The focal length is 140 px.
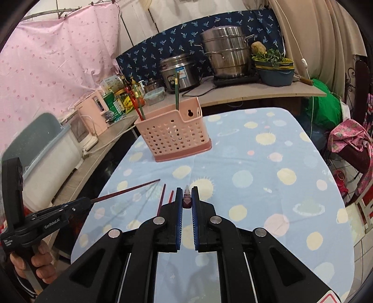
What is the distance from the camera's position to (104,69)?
0.934m

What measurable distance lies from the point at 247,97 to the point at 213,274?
649 millimetres

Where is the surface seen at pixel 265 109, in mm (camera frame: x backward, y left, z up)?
(-498, -311, 189)

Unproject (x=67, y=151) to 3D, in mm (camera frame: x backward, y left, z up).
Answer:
(-432, 485, 20)

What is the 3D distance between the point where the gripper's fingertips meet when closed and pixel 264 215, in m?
0.179

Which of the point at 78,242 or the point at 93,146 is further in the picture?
the point at 93,146

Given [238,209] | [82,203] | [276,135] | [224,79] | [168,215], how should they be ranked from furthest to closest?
[224,79] → [276,135] → [238,209] → [82,203] → [168,215]

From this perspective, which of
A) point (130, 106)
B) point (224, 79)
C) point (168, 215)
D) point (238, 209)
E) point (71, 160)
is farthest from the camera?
point (130, 106)

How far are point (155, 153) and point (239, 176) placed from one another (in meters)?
0.263

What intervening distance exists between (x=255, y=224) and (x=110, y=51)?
1493 mm

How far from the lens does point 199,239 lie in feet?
0.209

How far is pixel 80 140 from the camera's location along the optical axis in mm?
607

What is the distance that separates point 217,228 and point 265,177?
0.260m

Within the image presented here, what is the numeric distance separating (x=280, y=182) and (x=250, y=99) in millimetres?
456

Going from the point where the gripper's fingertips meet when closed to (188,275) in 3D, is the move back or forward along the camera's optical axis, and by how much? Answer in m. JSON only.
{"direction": "forward", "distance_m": 0.053}

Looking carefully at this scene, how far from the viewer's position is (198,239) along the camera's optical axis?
0.210 feet

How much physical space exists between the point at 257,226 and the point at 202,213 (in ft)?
0.628

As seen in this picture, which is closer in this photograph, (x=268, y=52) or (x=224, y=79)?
(x=268, y=52)

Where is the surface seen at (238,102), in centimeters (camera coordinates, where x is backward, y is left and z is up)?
(-64.5, -25.1, 26.8)

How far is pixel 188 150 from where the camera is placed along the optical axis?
0.421 m

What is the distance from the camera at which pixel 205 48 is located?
67.2 centimetres

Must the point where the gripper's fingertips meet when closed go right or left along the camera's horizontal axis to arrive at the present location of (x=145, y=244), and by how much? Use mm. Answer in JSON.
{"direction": "left", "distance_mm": 20}

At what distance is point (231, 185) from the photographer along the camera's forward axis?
0.974 ft

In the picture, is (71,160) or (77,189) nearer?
(77,189)

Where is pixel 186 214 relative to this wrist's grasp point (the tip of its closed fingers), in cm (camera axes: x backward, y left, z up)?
(-15.5, 0.4, -8.3)

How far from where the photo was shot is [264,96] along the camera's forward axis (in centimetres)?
54.7

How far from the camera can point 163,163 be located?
43.8cm
